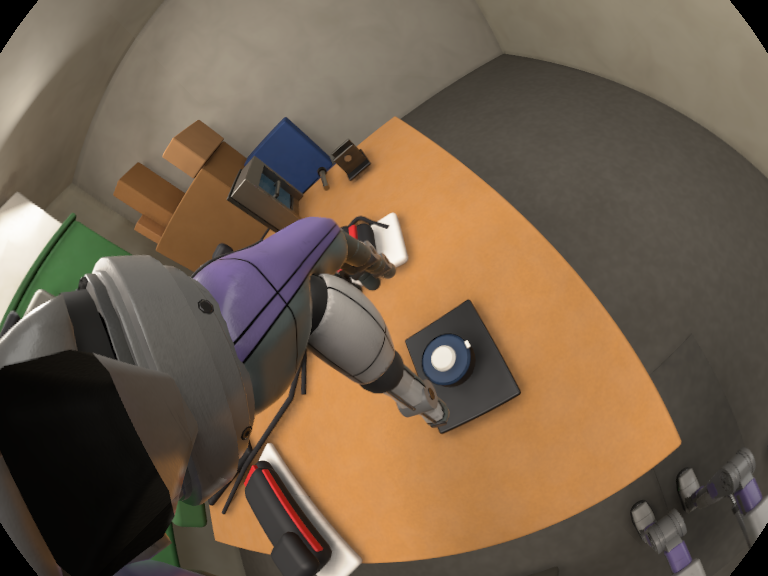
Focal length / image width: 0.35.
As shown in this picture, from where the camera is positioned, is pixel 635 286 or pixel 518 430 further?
pixel 635 286

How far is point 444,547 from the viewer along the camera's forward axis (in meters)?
0.259

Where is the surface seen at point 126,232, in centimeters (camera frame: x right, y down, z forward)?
(-297.6, -64.1, 208.1)

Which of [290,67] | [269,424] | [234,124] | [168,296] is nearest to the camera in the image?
[168,296]

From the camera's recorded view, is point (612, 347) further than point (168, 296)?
Yes

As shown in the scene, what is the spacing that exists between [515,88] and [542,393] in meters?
2.424

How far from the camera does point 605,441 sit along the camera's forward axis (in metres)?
0.218

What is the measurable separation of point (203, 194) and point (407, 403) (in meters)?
2.154

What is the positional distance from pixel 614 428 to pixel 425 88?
3022 millimetres

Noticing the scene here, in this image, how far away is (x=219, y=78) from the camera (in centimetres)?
161.2

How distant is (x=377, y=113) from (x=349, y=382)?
8.853ft

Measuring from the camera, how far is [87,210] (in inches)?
63.75

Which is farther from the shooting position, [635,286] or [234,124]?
[234,124]

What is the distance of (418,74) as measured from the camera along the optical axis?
2.119 m

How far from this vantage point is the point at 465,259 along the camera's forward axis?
0.464 metres

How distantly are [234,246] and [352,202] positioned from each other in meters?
1.726

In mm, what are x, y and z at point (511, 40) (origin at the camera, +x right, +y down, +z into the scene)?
(1291, -2505, 1706)

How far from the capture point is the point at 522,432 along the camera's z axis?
0.291m

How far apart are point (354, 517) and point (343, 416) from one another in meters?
0.200

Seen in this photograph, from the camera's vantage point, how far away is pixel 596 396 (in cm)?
25.1

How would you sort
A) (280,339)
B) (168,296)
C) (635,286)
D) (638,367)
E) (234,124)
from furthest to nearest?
1. (234,124)
2. (635,286)
3. (638,367)
4. (280,339)
5. (168,296)

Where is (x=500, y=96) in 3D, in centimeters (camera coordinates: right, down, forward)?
(96.5, -158.6, 170.9)

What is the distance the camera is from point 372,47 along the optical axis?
1.821 meters
